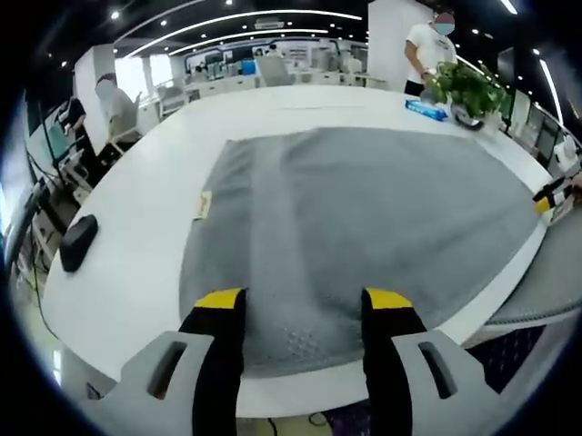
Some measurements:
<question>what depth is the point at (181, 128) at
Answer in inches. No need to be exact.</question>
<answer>17 in.</answer>
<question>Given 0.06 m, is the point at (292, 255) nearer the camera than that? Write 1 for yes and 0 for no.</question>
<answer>0</answer>
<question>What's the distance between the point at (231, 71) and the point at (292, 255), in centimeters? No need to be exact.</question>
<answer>528 cm.</answer>
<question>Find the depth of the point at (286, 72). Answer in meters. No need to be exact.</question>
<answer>1.52 m.</answer>
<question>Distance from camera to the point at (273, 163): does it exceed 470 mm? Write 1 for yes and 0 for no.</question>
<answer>0</answer>
